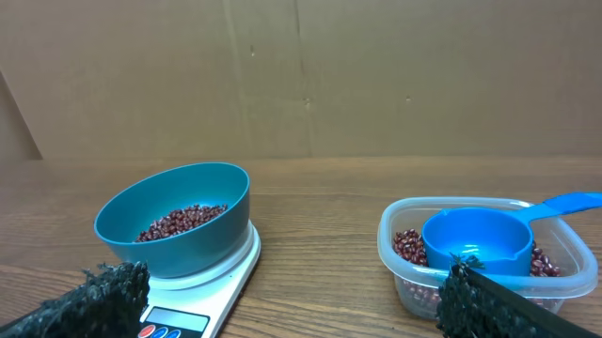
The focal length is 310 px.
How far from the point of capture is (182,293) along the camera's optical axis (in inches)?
12.45

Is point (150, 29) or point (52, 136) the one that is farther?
point (52, 136)

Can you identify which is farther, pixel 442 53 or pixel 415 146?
pixel 415 146

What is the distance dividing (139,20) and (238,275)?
1.896ft

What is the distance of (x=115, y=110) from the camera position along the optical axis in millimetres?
743

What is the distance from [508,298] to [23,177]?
3.368 feet

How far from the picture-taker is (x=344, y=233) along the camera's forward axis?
16.15 inches

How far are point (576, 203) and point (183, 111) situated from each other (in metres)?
0.683

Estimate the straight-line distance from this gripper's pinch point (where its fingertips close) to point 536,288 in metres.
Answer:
0.216

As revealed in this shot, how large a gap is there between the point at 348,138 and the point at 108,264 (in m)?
0.461

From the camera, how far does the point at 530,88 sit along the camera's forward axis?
506 millimetres

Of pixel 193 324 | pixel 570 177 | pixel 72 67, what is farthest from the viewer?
pixel 72 67

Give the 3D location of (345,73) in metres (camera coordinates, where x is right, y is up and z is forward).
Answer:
(0.089, 0.177, 0.572)

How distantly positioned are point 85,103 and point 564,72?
100.1 centimetres

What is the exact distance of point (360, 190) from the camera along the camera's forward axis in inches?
20.03

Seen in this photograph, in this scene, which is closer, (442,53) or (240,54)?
(442,53)

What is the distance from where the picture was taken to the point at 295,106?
62.3cm

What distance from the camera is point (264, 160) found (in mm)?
675

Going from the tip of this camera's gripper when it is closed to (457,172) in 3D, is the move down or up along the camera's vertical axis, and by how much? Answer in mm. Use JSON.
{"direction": "up", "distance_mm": 27}

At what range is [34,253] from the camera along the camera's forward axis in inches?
17.98

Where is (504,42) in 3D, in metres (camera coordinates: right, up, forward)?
(0.334, 0.203, 0.489)

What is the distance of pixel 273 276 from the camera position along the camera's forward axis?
13.96 inches

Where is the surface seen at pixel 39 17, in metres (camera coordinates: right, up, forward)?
(-0.585, 0.340, 0.683)

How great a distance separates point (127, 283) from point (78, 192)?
704 mm

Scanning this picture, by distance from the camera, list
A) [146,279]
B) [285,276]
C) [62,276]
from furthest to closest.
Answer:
1. [62,276]
2. [285,276]
3. [146,279]

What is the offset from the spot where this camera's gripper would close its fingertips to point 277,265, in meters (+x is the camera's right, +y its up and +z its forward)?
(-0.026, -0.084, 0.277)

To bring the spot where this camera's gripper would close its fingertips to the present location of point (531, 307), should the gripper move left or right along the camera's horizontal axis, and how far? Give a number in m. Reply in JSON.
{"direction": "right", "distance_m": 0.052}
